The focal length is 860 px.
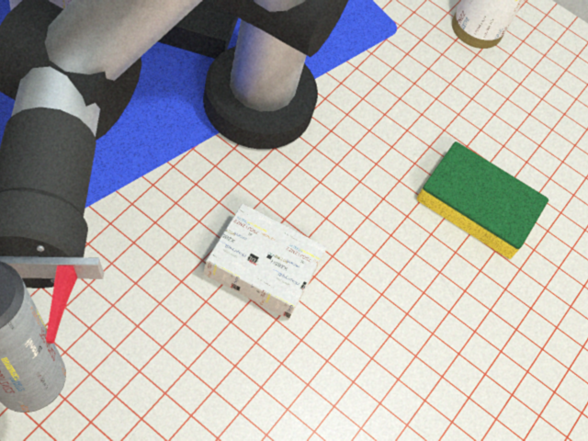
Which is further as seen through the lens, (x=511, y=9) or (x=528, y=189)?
(x=511, y=9)

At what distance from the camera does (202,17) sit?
0.891 m

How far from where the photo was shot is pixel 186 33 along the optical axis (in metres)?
0.885

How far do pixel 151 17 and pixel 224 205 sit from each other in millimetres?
251

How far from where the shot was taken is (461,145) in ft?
2.876

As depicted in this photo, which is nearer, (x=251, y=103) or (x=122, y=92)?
(x=122, y=92)

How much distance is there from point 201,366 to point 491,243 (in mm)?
310

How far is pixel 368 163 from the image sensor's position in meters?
0.878

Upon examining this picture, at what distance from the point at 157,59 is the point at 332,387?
0.388 meters

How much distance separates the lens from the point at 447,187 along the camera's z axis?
847mm

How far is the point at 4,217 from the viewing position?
0.581 meters

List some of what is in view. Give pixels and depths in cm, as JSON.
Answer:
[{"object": "can", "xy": [2, 334], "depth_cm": 51.6}, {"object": "sponge", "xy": [482, 199], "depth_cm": 84.8}, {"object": "box", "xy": [265, 261], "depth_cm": 76.9}]

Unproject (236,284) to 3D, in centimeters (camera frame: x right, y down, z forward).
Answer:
(-5.1, 5.7, 76.8)

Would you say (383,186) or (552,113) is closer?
(383,186)

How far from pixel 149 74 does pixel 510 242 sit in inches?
15.70

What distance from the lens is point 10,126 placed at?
0.642m

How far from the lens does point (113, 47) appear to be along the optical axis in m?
0.639

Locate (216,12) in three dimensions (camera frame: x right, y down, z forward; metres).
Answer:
(-0.081, -0.218, 0.898)
